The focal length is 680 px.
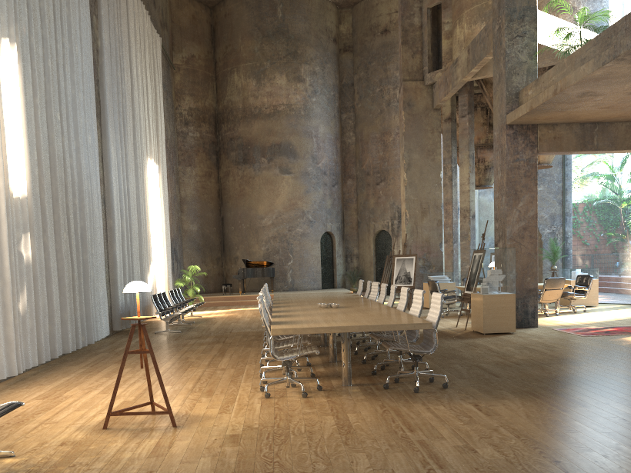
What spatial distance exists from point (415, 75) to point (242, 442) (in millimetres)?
16676

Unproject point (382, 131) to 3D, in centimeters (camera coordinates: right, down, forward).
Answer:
(262, -402, 2716)

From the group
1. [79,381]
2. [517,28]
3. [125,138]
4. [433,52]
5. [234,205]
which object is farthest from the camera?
[234,205]

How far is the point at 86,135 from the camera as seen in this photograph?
1280cm

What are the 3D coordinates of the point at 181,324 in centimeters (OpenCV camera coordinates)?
(-323, 211, 1612)

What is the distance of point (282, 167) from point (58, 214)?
1604cm

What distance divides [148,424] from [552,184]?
16.5 m

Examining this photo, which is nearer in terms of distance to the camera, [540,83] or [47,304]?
[47,304]

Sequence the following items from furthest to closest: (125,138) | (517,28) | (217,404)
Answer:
(125,138) > (517,28) > (217,404)

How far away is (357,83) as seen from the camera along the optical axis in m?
28.3

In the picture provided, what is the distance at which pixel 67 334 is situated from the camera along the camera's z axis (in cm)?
1060

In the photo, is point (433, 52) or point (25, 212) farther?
point (433, 52)

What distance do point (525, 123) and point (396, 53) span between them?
48.4ft

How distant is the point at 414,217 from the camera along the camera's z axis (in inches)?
787

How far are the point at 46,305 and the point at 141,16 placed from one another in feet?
39.0

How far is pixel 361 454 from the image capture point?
15.4 ft

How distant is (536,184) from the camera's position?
13.1 m

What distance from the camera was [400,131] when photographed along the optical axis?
20532mm

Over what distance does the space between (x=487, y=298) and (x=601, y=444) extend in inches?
288

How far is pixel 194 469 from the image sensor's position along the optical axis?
4476 mm

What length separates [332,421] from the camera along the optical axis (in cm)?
575

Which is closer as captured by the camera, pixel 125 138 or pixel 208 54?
pixel 125 138

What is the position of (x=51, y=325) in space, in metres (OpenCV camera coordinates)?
(-3.95, 1.33, 10.01)
